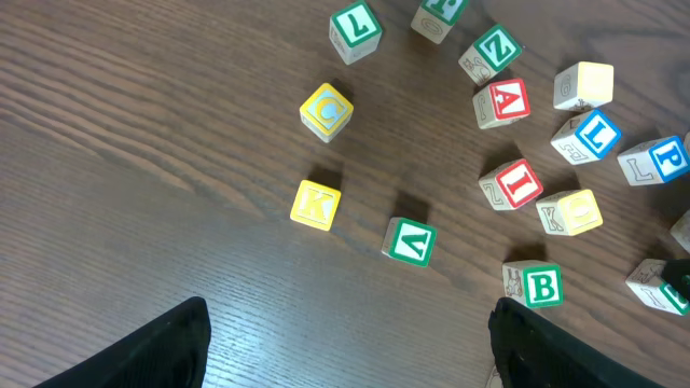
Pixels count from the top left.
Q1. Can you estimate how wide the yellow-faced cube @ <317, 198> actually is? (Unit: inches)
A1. 1.2 inches

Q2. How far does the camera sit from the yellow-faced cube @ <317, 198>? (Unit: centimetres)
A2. 25.2 centimetres

